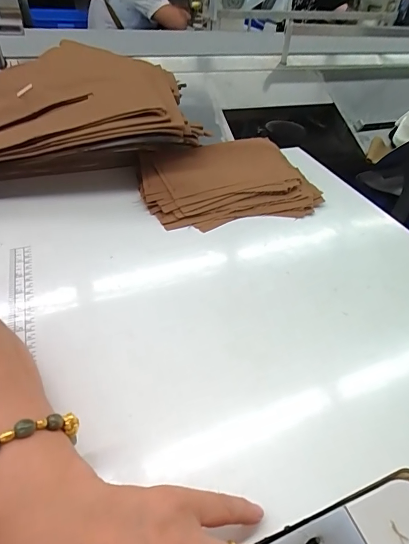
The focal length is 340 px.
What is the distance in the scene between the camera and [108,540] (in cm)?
16.4

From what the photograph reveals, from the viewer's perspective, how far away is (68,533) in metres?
0.162

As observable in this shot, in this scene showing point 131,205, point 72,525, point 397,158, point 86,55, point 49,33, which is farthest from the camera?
point 397,158

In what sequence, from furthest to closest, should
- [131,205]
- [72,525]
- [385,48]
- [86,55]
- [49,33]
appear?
[385,48] → [49,33] → [86,55] → [131,205] → [72,525]

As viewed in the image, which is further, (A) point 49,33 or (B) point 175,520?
(A) point 49,33

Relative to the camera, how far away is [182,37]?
3.667 ft

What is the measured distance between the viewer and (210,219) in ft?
1.528

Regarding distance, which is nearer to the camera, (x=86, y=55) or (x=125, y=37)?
(x=86, y=55)

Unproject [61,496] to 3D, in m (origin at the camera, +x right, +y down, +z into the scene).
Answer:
(-0.072, 0.113, 0.172)

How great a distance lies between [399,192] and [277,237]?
90.2cm

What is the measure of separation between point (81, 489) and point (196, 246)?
32.5 cm

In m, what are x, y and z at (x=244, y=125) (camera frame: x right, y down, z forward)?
(0.102, -0.379, 0.882)

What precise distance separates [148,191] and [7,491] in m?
0.382

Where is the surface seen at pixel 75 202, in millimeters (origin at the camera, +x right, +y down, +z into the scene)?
(-178, -97, 471)

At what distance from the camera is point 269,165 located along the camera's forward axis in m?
0.531

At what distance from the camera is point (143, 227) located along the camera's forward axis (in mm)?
450

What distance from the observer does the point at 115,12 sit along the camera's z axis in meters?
1.608

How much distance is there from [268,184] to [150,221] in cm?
18.3

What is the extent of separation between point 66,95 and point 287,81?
0.695 metres

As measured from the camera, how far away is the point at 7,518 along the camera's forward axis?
162 millimetres

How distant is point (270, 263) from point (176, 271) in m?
0.137

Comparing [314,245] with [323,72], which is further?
[323,72]

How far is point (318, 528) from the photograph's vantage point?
22.2cm
